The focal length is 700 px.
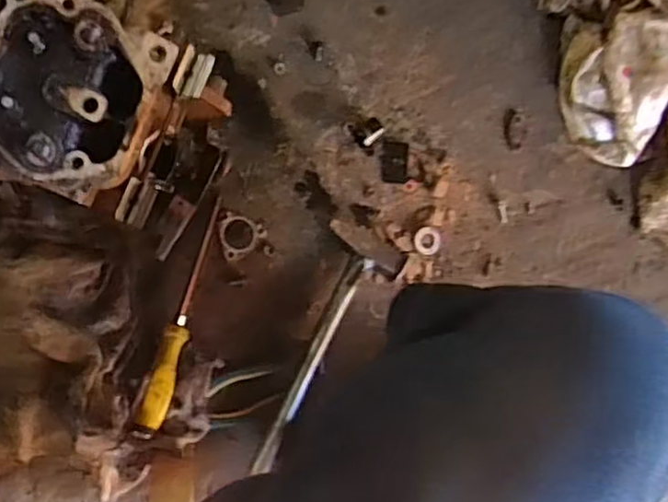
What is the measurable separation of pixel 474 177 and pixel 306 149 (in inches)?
7.45

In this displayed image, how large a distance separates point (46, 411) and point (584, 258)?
605mm

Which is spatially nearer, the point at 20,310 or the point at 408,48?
the point at 20,310

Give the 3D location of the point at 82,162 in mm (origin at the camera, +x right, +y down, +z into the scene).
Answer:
(-137, -48, 368)

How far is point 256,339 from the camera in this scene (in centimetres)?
71.2

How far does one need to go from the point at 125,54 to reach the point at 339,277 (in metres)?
0.410

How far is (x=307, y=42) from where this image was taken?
77.0cm

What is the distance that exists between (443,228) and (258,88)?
0.252 m

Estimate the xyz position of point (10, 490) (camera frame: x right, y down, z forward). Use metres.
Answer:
(-0.319, 0.236, 0.637)

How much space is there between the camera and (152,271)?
676mm

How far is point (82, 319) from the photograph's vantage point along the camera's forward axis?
63.5 centimetres

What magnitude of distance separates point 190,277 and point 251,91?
8.20 inches

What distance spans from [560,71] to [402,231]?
0.849 feet

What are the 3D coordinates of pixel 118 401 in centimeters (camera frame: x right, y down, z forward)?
(-20.0, 13.9, 61.6)

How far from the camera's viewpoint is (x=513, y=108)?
83.1 centimetres

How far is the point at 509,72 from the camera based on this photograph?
33.03 inches

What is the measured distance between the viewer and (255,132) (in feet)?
2.455

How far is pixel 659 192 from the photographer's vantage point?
0.841 metres

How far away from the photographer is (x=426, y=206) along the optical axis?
2.590 ft
